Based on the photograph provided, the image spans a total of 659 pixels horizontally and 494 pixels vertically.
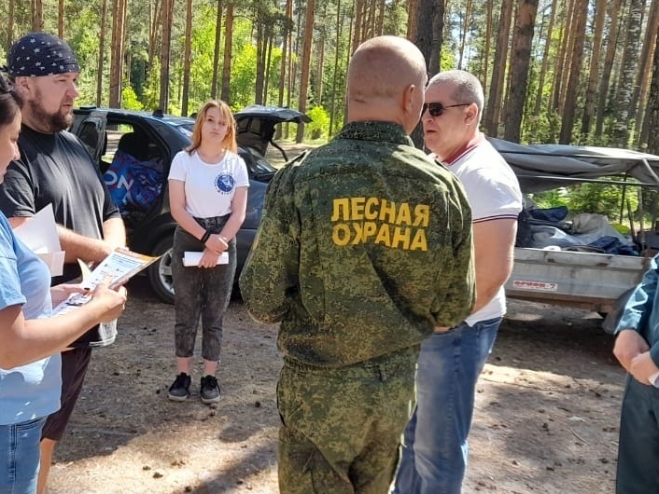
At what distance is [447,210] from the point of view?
7.04ft

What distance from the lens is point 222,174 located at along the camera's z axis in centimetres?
501

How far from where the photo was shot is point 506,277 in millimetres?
2917

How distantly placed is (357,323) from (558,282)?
5214mm

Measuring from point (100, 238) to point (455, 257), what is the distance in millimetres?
1525

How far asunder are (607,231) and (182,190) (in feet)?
16.4

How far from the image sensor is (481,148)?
3.10 meters

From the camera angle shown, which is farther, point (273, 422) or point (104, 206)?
point (273, 422)

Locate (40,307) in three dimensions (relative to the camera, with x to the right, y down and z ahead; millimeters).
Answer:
(-699, 144, 1750)

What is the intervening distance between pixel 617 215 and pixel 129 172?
949cm

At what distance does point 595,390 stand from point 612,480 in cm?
182

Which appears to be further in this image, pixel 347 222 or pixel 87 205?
pixel 87 205

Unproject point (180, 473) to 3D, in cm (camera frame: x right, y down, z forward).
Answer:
(-82, 126, 400)

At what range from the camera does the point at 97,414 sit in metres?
4.70

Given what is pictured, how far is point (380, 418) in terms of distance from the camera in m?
2.15

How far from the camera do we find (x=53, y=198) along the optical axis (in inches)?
107

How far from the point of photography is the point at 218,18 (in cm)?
2941

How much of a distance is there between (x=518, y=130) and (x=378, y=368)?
1580 cm

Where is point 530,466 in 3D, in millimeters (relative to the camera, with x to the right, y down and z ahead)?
(1201, 1326, 4546)

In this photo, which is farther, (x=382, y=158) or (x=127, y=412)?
(x=127, y=412)

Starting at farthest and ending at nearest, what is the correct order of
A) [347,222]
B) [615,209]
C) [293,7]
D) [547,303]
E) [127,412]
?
[293,7] > [615,209] > [547,303] > [127,412] > [347,222]

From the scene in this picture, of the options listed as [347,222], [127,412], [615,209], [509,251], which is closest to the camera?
[347,222]

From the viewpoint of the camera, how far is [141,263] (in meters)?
2.19
